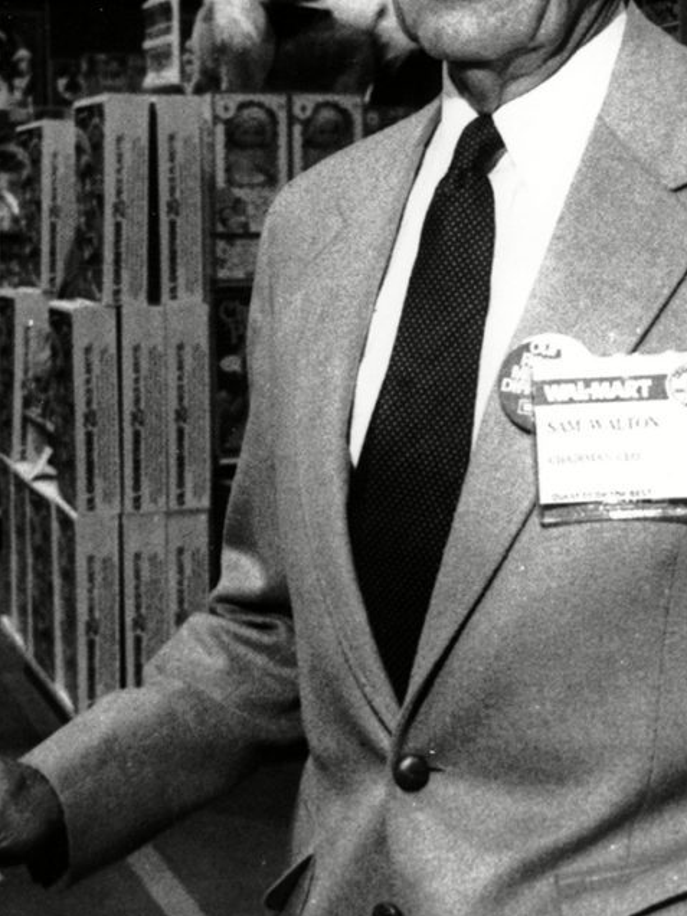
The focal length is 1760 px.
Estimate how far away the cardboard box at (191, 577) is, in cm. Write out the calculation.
Opposite edges: (184, 511), (186, 620)
True span ~ 33.4 cm
Apparent span = sqrt((186 - 184)**2 + (620 - 511)**2) = 109 px
Distance from the camera = focal length * true span / apparent span = 1760 * 33.4 / 109 = 539.3 cm
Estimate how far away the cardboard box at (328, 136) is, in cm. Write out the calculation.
Opposite edges: (299, 94), (298, 174)
True span ~ 25.1 cm
Apparent span = sqrt((299 - 298)**2 + (174 - 94)**2) = 80 px
Distance from the camera = focal length * true span / apparent span = 1760 * 25.1 / 80 = 552.2 cm
